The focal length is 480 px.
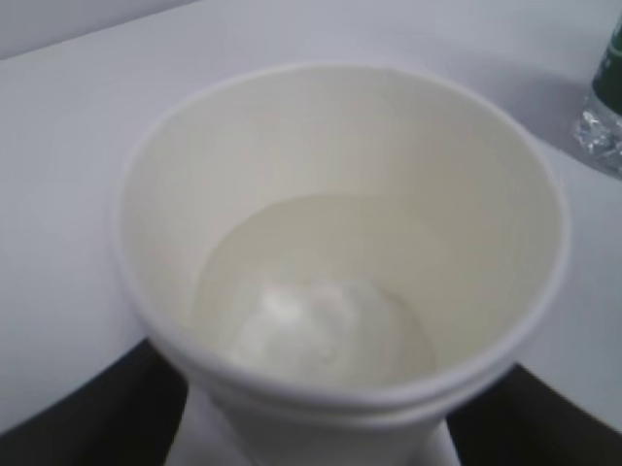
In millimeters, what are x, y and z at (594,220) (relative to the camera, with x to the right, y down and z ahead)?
(110, 1, 187)

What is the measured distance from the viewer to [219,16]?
330mm

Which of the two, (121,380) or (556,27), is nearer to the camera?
(121,380)

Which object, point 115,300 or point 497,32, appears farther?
point 497,32

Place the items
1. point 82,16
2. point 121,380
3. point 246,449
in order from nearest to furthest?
point 121,380 < point 246,449 < point 82,16

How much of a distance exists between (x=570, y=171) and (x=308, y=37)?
0.177 metres

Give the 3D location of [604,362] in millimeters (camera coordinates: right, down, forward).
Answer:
(88, 44, 145)

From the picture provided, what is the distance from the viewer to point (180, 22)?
322 millimetres

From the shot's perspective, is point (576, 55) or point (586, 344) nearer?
point (586, 344)

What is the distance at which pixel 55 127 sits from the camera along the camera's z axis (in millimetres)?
238

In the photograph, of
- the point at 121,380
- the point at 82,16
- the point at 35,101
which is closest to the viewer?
the point at 121,380

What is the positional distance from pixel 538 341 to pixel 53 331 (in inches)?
6.07

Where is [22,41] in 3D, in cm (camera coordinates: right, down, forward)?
(-17.4, -10.6, 29.1)

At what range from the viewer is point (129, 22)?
0.323m

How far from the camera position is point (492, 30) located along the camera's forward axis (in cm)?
30.8

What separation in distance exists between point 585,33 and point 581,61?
3.9cm

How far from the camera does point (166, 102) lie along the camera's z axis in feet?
0.833

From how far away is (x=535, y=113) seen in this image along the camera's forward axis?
242 mm

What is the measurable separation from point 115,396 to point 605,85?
0.670ft

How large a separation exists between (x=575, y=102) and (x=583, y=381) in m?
0.161

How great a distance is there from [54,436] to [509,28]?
0.329 metres

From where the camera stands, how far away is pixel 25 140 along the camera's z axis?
231mm

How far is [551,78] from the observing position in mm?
265
